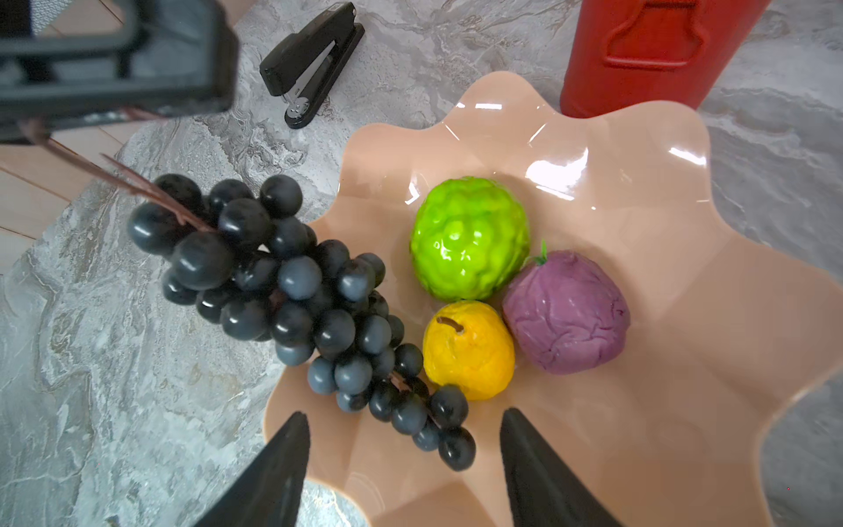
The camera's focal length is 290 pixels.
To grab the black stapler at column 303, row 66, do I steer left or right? Confirmed: left.
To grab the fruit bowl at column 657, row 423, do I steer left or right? Confirmed: right.
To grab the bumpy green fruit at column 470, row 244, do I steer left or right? Confirmed: right.
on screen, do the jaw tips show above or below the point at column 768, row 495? The jaw tips appear above the point at column 768, row 495 in the photo.
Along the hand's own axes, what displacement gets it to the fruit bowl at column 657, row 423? You'd move 11.5 cm right, 3.2 cm down and 2.3 cm forward.
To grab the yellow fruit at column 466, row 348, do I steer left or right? Confirmed: right.
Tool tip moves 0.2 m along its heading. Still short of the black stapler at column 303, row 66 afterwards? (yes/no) Yes.
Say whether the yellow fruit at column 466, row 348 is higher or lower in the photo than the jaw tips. In the photo, the yellow fruit at column 466, row 348 appears higher than the jaw tips.
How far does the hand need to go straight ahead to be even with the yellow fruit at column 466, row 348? 4.7 cm from the fingertips.
